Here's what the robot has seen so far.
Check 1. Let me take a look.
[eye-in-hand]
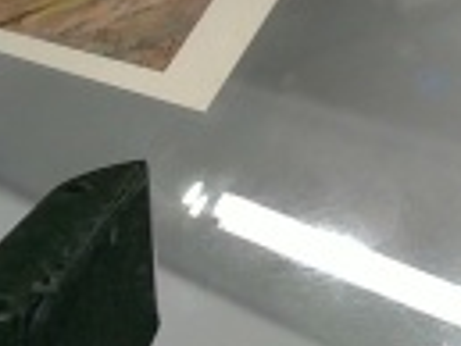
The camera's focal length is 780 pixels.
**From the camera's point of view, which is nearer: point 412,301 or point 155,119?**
Point 412,301

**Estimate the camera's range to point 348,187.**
About 187 mm

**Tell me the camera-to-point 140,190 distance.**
About 98 mm

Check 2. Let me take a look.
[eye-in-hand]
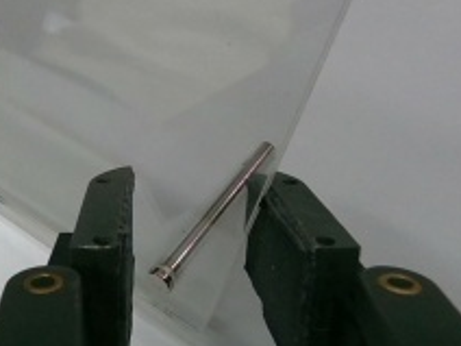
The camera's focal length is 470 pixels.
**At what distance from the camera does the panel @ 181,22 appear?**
About 195 mm

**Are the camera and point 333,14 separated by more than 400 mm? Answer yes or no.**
No

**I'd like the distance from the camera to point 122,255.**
About 75 mm

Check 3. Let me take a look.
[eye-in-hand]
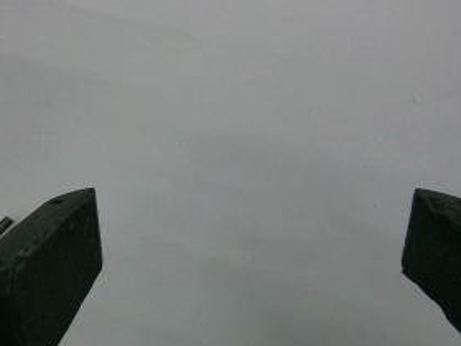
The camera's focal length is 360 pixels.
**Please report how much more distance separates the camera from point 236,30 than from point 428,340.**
About 121 mm

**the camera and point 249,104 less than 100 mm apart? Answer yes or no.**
No

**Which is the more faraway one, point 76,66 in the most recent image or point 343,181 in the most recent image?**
Point 76,66 in the most recent image

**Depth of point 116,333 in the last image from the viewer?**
About 127 mm

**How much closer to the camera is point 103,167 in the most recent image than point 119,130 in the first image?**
59 mm

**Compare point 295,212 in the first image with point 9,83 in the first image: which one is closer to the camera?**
Point 295,212 in the first image

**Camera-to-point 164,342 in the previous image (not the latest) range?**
About 129 mm

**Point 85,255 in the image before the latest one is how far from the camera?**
About 72 mm

